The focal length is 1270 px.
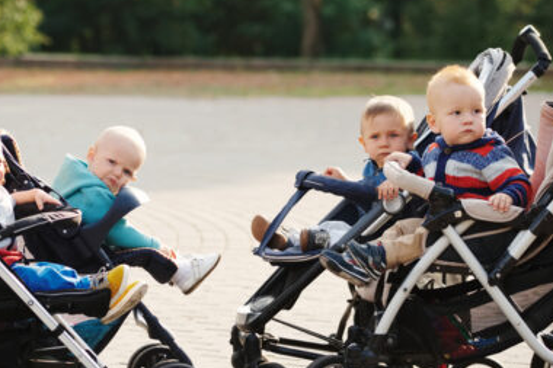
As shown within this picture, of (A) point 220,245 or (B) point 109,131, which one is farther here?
(A) point 220,245

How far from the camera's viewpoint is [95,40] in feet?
166

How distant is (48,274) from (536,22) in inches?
1389

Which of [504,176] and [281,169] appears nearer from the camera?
[504,176]

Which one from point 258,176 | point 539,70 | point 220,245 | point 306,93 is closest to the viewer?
point 539,70

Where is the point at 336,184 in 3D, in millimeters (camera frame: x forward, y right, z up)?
(5199, 246, 0)

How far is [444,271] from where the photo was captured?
4.99 meters

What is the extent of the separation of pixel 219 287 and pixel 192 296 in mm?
294

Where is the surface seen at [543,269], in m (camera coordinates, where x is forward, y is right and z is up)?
(5.04, 1.05, -0.34)

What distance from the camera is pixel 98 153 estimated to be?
5348 millimetres

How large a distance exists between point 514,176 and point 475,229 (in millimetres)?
260

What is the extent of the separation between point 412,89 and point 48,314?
22.3 m

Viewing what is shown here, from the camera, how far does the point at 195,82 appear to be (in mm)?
29349

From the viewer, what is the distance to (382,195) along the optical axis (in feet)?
16.7

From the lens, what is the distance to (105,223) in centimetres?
512

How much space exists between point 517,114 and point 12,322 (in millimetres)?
2419

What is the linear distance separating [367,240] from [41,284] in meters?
1.35

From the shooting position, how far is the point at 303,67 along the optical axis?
111 ft

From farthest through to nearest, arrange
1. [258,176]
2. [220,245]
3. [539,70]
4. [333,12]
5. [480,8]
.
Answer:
[333,12] > [480,8] > [258,176] > [220,245] > [539,70]

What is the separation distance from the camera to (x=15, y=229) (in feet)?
15.3

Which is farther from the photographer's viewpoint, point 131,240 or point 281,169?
point 281,169

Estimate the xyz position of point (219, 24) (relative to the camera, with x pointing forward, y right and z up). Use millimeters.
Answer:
(51540, -2340, 6512)

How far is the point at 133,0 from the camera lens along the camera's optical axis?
1922 inches
